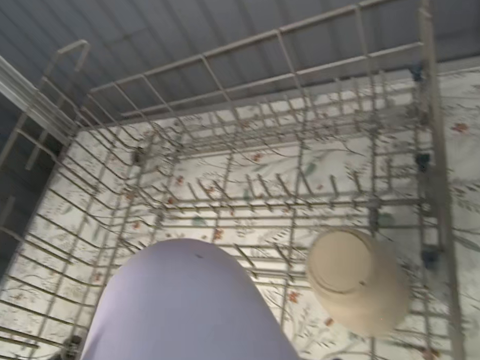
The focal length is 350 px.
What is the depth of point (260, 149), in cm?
55.9
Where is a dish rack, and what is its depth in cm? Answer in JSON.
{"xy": [246, 165], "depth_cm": 55.9}
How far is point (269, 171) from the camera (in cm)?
52.8
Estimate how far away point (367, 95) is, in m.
0.504
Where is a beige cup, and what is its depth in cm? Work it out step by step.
Pixel: (356, 277)
Edges: (318, 299), (398, 264)
Apparent size = √((398 − 318)² + (299 − 264)²) = 87 px
Real size ≈ 6.8 cm
Distance from the camera = focal length × real size ÷ apparent size = 350 × 6.8 ÷ 87 = 27.4 cm
